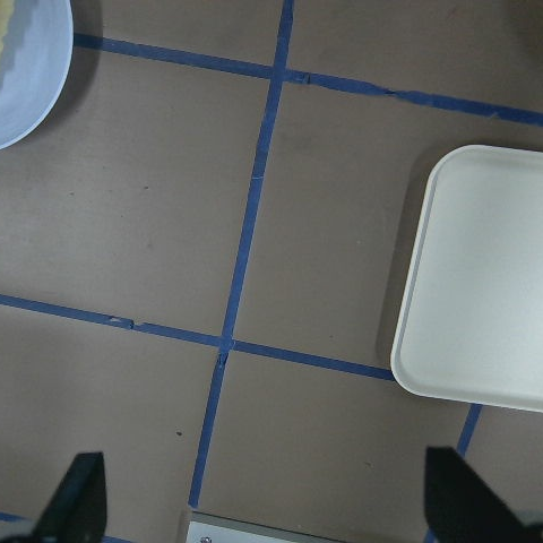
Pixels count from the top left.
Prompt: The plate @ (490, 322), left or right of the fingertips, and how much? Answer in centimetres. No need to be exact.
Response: Right by 22 centimetres

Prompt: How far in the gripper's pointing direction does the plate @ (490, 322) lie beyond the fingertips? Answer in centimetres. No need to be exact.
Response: 30 centimetres

